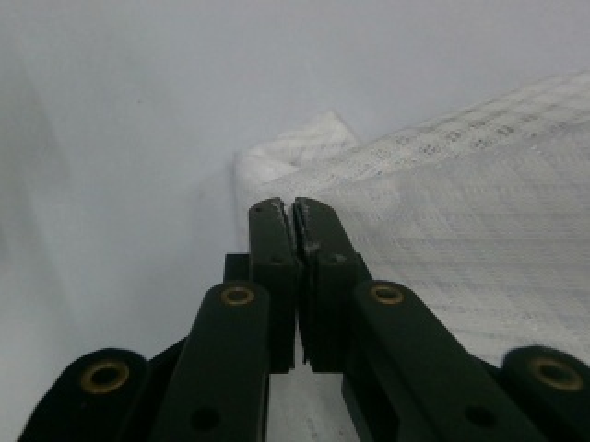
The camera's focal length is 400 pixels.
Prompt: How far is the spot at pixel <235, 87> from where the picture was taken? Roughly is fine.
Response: 17 centimetres

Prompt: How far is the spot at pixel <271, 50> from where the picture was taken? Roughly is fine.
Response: 18 centimetres

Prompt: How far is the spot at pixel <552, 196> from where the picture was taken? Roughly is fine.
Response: 15 centimetres

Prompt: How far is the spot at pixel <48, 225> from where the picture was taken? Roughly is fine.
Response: 15 centimetres

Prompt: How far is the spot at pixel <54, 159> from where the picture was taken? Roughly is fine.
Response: 17 centimetres

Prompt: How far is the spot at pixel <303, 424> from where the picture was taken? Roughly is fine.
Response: 10 centimetres

